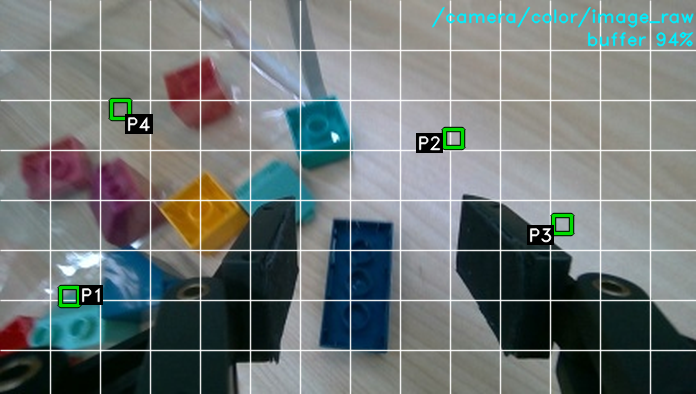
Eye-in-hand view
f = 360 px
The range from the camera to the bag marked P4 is 0.246 m.
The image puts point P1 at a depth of 0.178 m.
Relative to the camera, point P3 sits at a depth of 0.194 m.
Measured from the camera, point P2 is 0.220 m away.
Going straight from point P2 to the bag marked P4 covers 0.226 m.
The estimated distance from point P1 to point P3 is 0.260 m.
